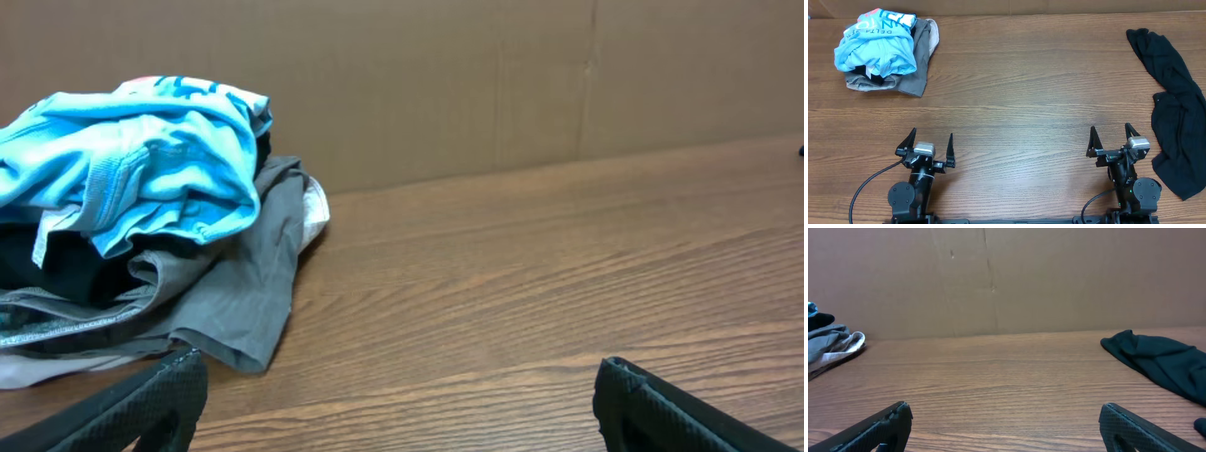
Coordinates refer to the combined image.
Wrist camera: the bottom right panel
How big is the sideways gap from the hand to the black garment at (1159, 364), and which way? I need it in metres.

0.29 metres right

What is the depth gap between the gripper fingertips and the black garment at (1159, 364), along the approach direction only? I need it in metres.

About 0.25 metres

